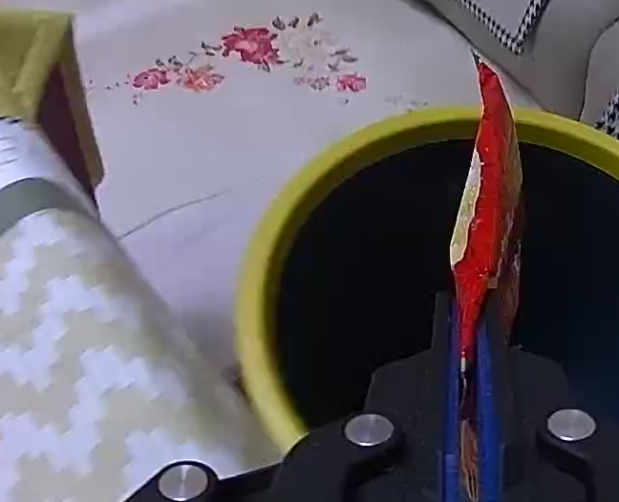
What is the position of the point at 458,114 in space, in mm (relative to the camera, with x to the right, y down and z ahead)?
(87, -81, 334)

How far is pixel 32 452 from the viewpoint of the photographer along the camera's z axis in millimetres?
201

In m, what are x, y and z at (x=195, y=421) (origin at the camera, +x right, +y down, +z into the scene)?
(-0.043, 0.061, 0.205)

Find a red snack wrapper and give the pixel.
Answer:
(488, 212)

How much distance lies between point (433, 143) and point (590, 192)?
10.1cm

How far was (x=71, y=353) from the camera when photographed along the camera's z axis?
0.223 meters

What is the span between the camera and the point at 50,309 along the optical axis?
235mm

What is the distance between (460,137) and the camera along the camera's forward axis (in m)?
0.342

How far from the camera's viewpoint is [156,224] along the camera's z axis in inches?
36.56

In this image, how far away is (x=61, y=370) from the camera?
8.63 inches

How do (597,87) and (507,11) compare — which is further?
(507,11)

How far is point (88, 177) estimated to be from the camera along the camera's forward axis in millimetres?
557

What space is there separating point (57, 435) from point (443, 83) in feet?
3.237

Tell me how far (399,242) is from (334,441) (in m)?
0.309

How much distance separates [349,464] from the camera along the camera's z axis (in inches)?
2.89

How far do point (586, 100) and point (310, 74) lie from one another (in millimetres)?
523

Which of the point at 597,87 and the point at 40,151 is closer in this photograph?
the point at 40,151

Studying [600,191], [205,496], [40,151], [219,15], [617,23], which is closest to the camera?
[205,496]
